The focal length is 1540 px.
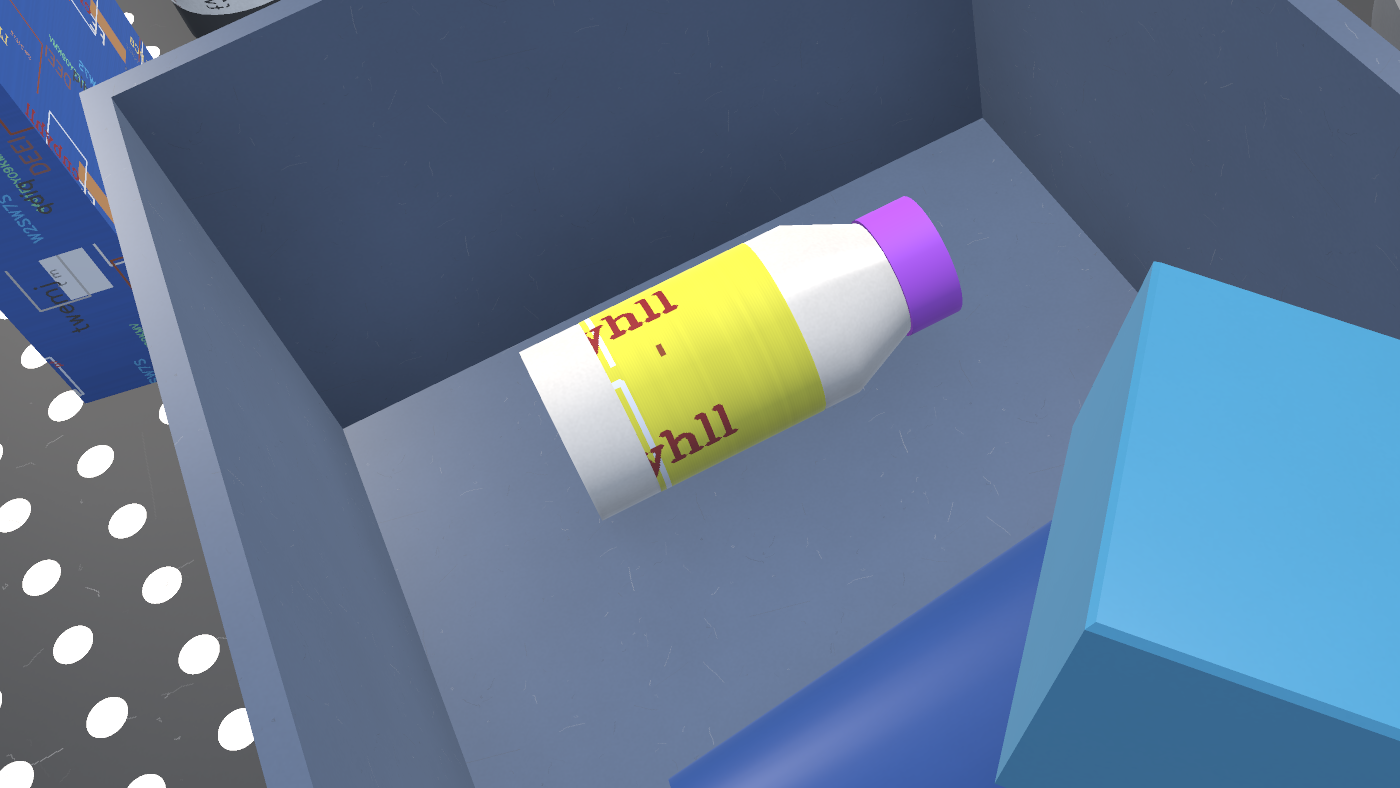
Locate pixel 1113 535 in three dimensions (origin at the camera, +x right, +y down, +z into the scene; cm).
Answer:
(5.1, 1.7, 18.9)

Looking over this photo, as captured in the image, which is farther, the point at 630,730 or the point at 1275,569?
the point at 630,730

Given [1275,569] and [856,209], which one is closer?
[1275,569]

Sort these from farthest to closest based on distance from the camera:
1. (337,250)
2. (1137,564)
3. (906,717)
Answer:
(337,250) → (906,717) → (1137,564)

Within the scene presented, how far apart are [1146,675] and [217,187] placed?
22.9 cm

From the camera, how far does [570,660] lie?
344 mm

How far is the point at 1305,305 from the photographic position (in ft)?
0.969

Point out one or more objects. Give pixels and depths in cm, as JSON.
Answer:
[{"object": "bottle", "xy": [738, 348], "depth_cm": 33.6}]

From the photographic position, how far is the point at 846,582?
341 mm

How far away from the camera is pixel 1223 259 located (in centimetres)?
31.9

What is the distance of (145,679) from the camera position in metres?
0.369

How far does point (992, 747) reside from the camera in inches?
9.45

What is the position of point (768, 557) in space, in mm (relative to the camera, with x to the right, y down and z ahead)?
(15, 37, 349)

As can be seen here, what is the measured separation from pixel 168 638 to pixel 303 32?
0.505 ft

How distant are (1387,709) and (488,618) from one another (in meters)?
0.219

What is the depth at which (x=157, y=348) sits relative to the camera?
262 mm

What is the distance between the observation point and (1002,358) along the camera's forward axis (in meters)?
0.367

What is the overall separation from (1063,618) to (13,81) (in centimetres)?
27.1
